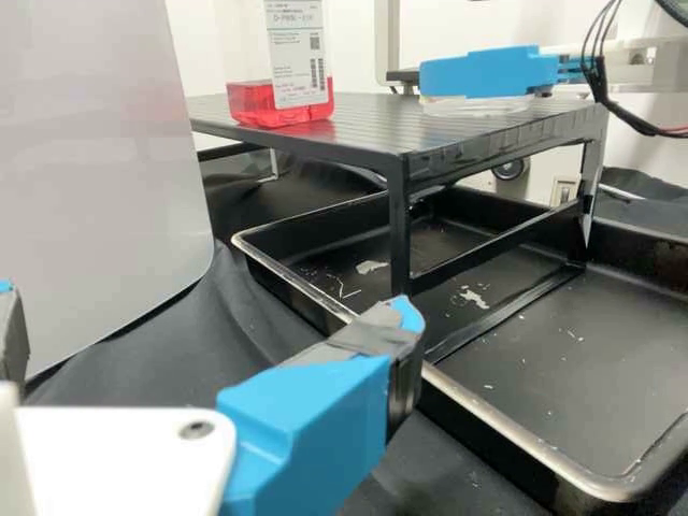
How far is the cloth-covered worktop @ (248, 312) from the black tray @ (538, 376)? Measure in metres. approx. 0.218 m
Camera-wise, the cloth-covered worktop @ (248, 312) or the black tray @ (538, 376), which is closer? the black tray
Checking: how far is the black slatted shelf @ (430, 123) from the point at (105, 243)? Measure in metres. approx. 0.264 m
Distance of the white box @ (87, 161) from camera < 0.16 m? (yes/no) no
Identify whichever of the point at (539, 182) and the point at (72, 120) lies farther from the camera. the point at (539, 182)
